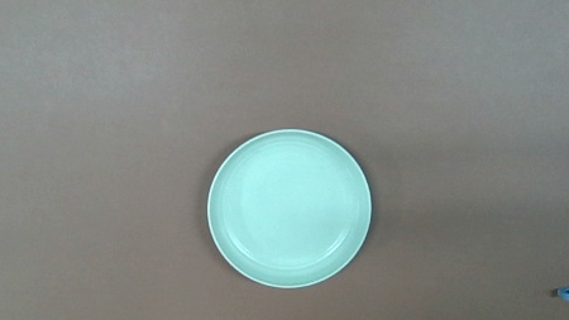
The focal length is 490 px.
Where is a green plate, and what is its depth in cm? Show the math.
Position in the image: (288, 195)
Edge pixels: (232, 265), (346, 152)
Span in pixels = sqrt((346 - 232)^2 + (265 - 152)^2) = 161 px
Actual span ≈ 19.7 cm
Depth = focal length * actual span / span in pixels = 490 * 19.7 / 161 = 60.0 cm
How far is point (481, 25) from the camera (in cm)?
57.6
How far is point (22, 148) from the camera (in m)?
0.621
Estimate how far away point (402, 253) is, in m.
0.630
